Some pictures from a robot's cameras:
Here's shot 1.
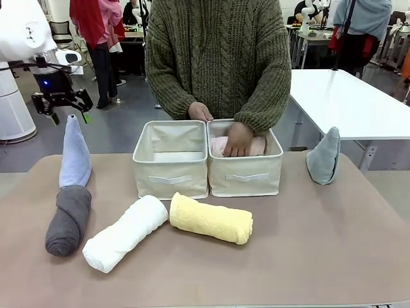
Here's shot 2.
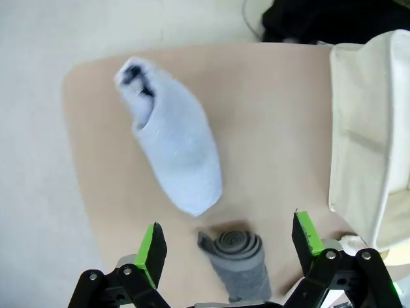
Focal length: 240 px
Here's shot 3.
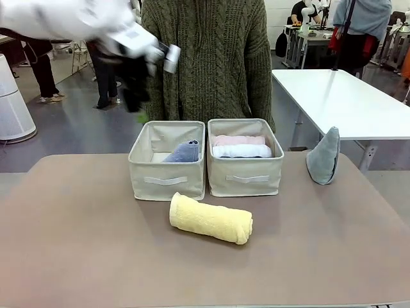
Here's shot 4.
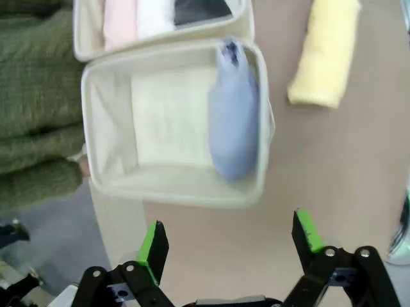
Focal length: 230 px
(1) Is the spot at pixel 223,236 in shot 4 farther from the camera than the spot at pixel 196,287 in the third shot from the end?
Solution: yes
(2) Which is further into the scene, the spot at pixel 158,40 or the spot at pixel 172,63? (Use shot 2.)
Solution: the spot at pixel 158,40
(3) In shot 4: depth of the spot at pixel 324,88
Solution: 29.6 cm
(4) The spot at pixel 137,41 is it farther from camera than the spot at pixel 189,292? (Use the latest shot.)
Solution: no
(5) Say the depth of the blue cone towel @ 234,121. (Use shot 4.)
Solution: 29.7 cm
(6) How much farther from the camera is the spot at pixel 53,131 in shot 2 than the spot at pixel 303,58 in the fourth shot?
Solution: 86.6 cm
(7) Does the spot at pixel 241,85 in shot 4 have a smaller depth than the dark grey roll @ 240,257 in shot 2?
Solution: yes
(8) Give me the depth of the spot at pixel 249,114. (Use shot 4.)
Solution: 28.9 cm
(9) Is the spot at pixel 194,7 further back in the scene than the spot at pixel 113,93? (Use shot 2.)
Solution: yes
